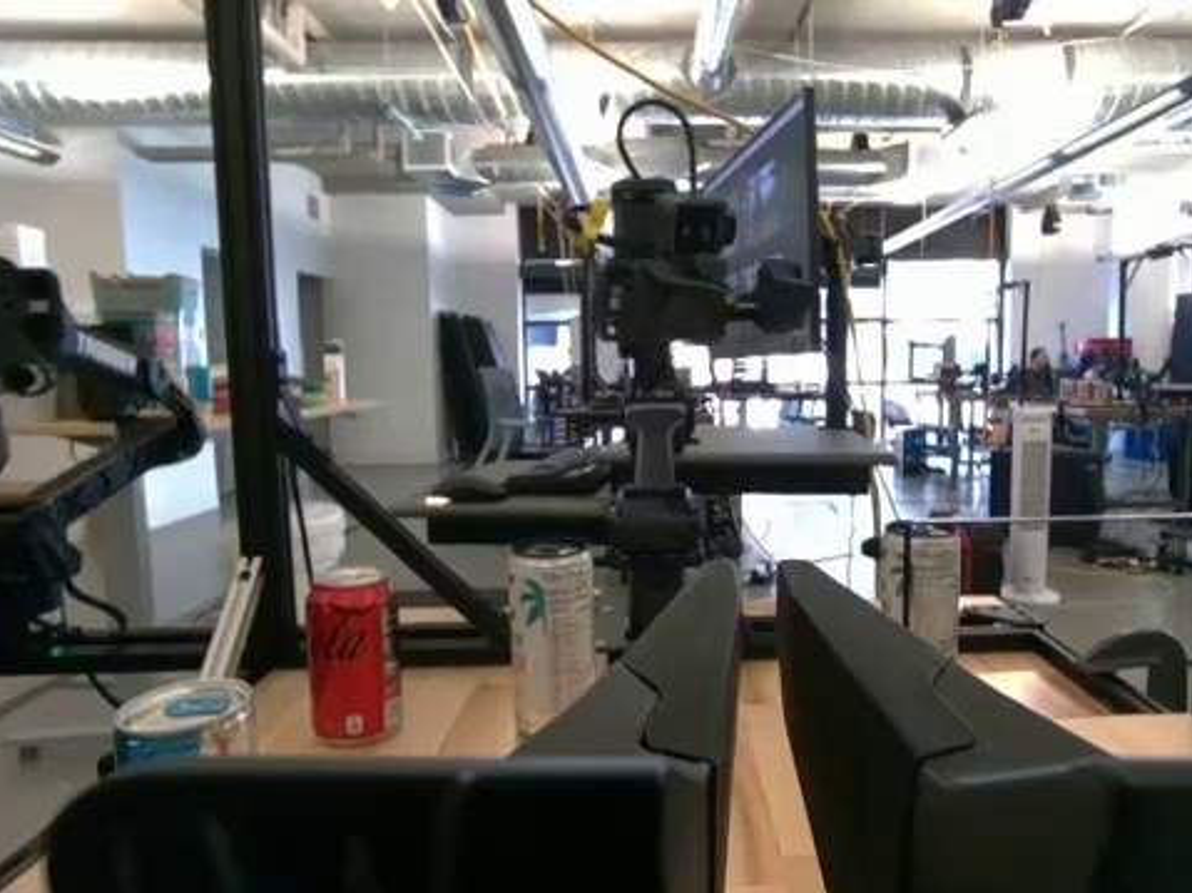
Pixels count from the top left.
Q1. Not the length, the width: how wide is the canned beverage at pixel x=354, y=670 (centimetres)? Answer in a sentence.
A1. Edge to edge, the canned beverage at pixel x=354, y=670 spans 6.1 centimetres.

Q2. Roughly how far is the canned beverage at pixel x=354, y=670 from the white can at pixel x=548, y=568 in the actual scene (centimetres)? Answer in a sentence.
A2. The Euclidean distance from the canned beverage at pixel x=354, y=670 to the white can at pixel x=548, y=568 measures 17.6 centimetres.

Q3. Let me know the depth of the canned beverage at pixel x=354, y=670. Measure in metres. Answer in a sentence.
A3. The distance from the camera to the canned beverage at pixel x=354, y=670 is 0.580 metres.

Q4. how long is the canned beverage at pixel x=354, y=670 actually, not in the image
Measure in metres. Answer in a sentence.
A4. Based on the photo, the length of the canned beverage at pixel x=354, y=670 is estimated at 0.127 metres.

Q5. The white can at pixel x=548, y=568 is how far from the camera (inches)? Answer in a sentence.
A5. The z-distance from the camera to the white can at pixel x=548, y=568 is 21.0 inches.

